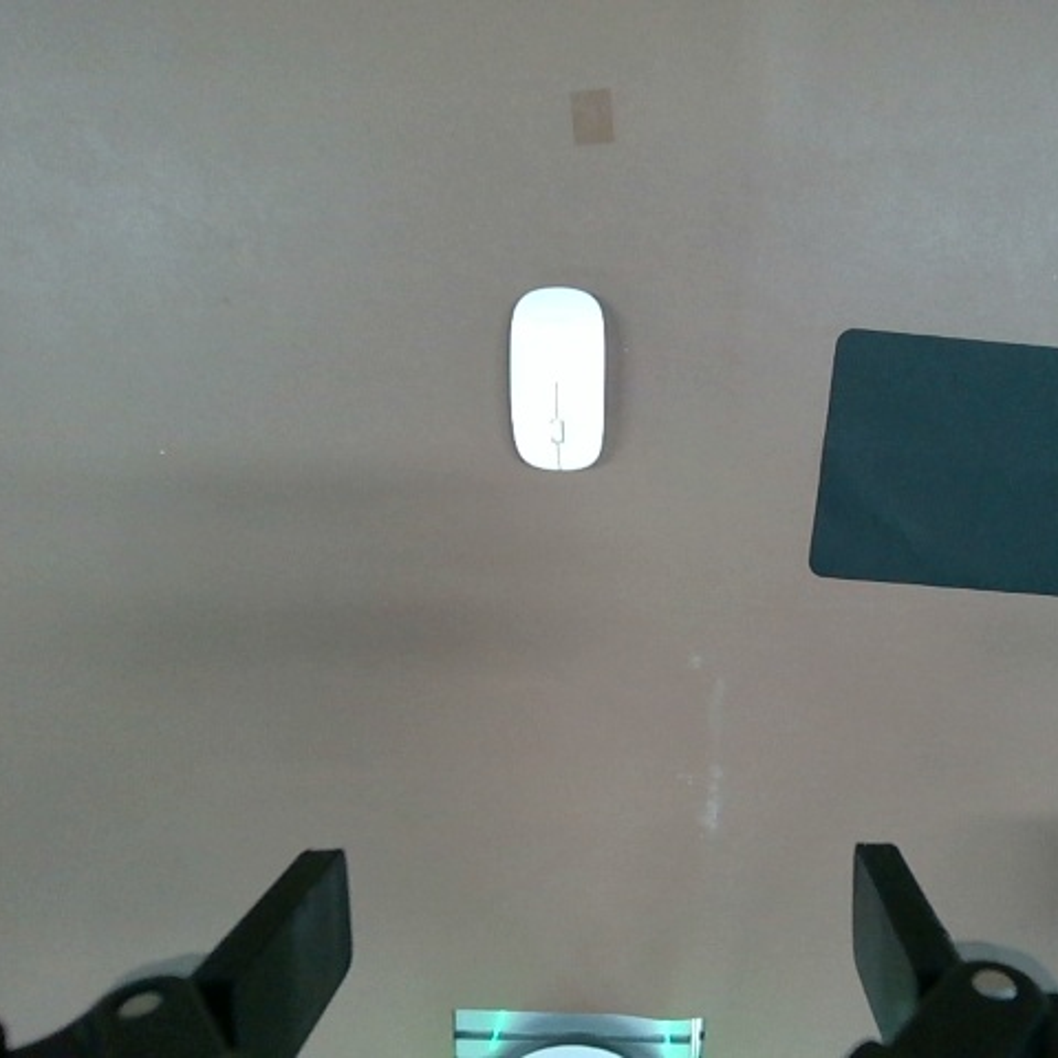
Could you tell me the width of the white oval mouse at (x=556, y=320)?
2.3 in
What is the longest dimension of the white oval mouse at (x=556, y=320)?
4.5 in
